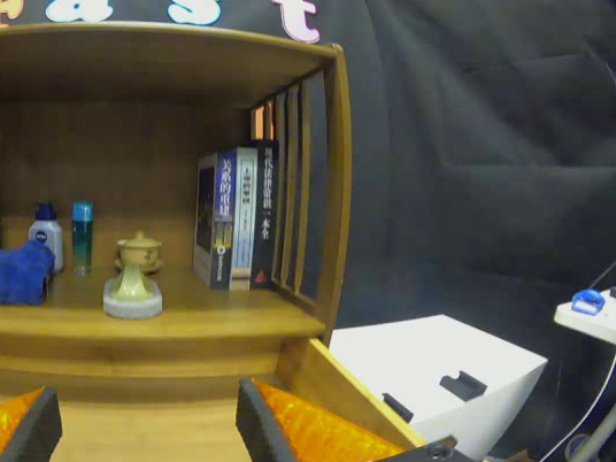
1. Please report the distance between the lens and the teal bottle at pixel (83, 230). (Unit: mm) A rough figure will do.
567 millimetres
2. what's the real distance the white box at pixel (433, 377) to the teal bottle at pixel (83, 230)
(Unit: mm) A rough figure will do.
687 millimetres
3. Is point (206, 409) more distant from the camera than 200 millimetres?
yes
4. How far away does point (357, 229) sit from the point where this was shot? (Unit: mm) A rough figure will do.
1330 millimetres
